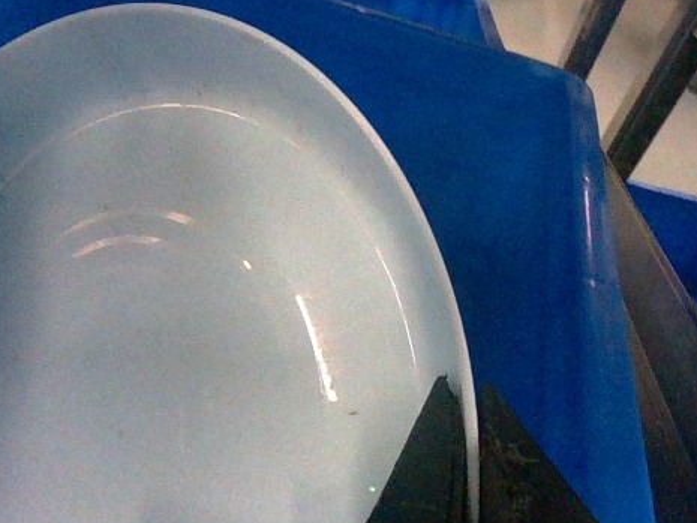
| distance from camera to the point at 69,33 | 13.1 cm |
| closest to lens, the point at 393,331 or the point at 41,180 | the point at 393,331 |
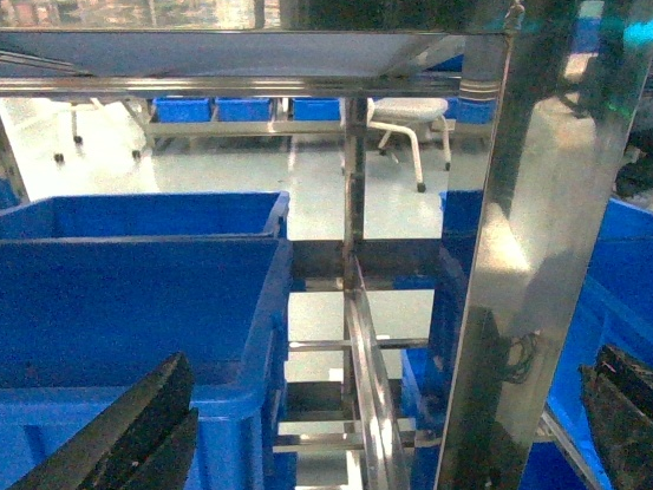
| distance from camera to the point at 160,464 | 8.5 cm |
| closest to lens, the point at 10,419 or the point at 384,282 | the point at 10,419 |
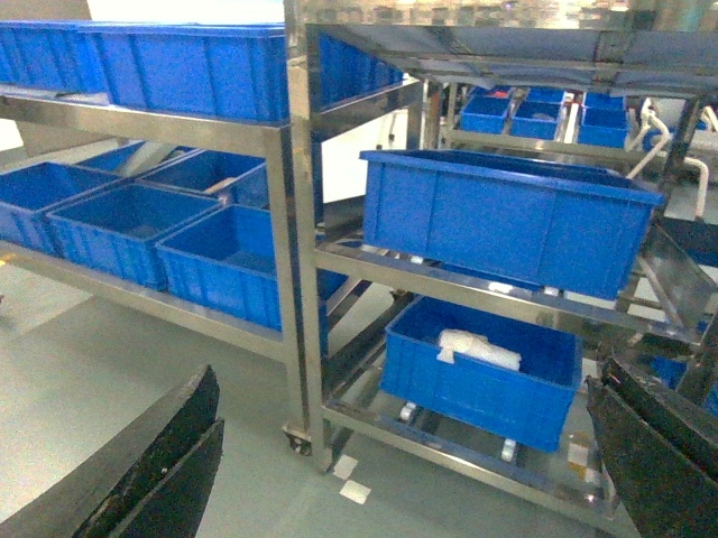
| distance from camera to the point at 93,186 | 169.2 cm |
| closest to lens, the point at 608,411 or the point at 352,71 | the point at 608,411 |
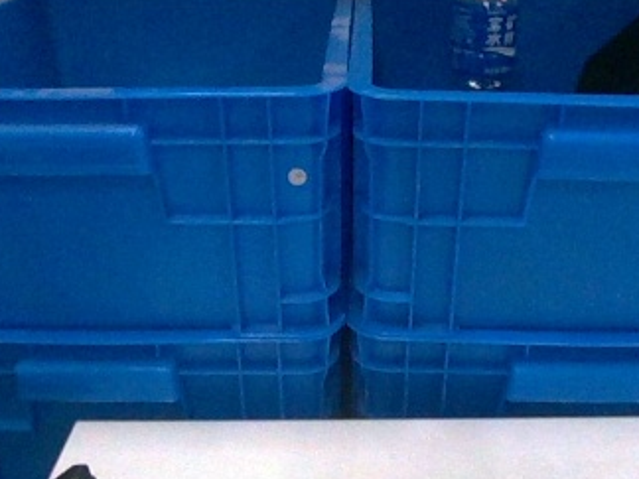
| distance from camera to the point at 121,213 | 46.8 cm |
